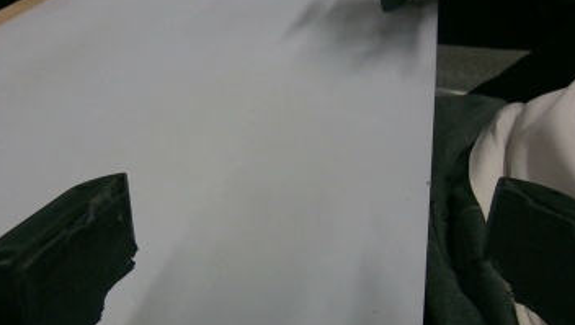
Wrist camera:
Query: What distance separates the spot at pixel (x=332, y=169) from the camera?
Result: approximately 0.235 m
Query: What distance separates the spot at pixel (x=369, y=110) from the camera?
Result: approximately 0.279 m
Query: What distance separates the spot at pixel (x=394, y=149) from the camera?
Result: approximately 0.247 m
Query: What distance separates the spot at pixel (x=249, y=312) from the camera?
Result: approximately 0.169 m
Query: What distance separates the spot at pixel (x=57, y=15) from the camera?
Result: approximately 0.434 m
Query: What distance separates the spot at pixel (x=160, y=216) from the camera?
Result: approximately 0.211 m
